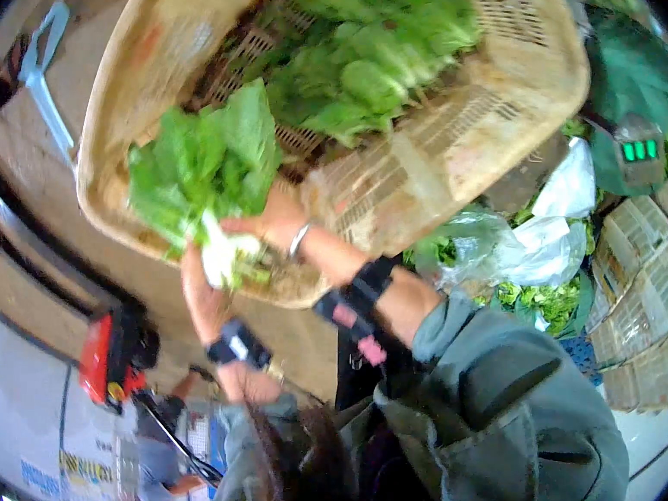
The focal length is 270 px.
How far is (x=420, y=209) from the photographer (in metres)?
0.39

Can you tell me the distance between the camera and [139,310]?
3.278ft

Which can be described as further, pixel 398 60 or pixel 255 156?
pixel 398 60

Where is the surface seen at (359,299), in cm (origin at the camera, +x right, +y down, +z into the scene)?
(2.7, 5.2, 28.2)

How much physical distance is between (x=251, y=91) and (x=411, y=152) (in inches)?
11.79

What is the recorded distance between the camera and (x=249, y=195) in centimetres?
29.5

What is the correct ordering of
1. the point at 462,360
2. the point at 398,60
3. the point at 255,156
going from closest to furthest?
1. the point at 462,360
2. the point at 255,156
3. the point at 398,60

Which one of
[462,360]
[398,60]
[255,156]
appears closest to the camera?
[462,360]

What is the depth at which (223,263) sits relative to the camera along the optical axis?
0.919ft

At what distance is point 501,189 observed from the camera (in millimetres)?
680

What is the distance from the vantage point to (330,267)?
285mm

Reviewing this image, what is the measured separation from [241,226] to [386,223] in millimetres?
239

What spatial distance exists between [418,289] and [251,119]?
27.7 cm

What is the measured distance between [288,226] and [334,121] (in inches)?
11.69

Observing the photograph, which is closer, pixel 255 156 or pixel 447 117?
pixel 255 156

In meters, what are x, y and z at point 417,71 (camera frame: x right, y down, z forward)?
(0.156, -0.332, 0.394)

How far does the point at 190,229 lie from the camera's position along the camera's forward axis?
259mm

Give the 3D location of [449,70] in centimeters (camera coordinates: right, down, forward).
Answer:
(22.7, -35.1, 39.2)

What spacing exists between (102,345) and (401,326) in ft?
4.27

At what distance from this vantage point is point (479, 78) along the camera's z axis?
0.36 metres

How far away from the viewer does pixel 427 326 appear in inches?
10.12

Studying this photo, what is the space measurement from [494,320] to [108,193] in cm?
53.9
